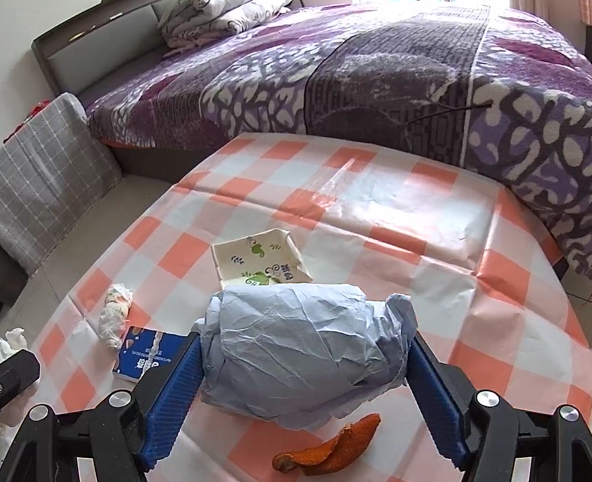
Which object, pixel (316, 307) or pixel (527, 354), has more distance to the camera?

Pixel (527, 354)

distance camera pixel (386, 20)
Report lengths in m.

0.734 m

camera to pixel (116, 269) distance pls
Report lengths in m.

0.382 m

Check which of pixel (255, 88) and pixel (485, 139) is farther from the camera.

Pixel (255, 88)

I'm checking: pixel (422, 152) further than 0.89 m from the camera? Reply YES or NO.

NO

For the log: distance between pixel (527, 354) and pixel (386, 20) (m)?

0.937 m

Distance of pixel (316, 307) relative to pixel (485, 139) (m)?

0.370 m

